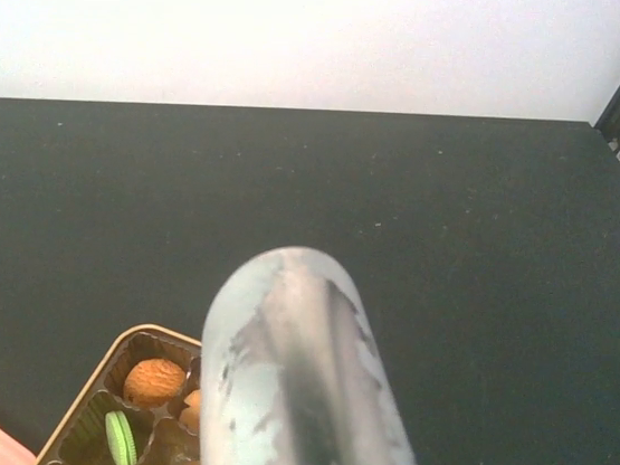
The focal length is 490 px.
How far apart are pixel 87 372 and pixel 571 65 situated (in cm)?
58.9

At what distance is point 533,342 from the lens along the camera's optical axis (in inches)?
15.09

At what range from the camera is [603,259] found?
45.2 centimetres

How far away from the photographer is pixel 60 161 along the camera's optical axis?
479mm

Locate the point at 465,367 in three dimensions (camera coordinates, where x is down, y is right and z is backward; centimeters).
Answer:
(9.9, 11.4, -36.3)

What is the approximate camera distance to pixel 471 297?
408 millimetres

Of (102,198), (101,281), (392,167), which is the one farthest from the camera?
(392,167)

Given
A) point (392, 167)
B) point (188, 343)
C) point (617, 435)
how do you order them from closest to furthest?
point (188, 343)
point (617, 435)
point (392, 167)

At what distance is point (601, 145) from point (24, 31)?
662 millimetres

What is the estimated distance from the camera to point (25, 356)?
334mm

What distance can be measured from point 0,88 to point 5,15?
10.0 centimetres

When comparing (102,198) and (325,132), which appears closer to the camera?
(102,198)

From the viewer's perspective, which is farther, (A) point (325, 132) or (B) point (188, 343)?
(A) point (325, 132)

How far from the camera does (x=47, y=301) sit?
0.367 meters

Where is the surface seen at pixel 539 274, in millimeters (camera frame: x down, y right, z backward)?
(36, 197, -432)

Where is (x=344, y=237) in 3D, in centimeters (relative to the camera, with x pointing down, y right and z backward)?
(0.5, 3.0, -44.2)

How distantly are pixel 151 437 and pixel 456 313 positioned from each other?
252mm

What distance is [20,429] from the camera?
0.299 metres

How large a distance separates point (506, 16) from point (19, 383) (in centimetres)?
56.5

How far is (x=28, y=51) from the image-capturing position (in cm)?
52.9

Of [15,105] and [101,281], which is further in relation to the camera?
[15,105]

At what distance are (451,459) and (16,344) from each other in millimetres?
315

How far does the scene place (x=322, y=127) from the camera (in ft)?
1.821
